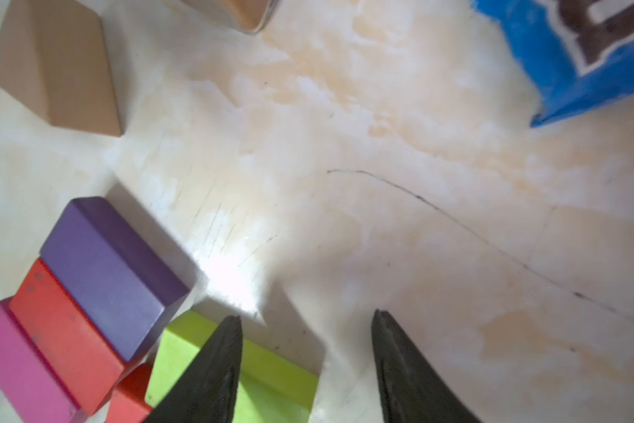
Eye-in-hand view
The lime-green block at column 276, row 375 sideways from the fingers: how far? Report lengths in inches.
Left by 0.5 inches
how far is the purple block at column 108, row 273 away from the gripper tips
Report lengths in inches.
3.4 inches
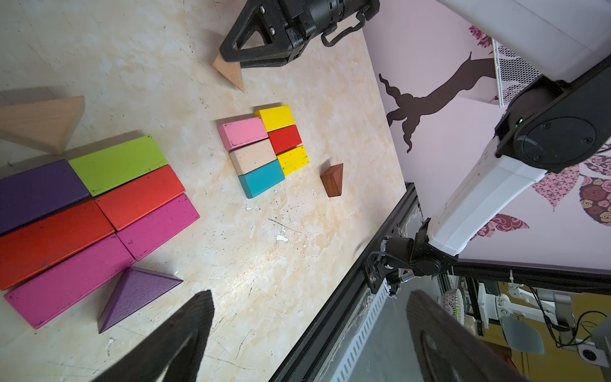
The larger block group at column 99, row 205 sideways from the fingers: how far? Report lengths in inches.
Left by 6.5 inches
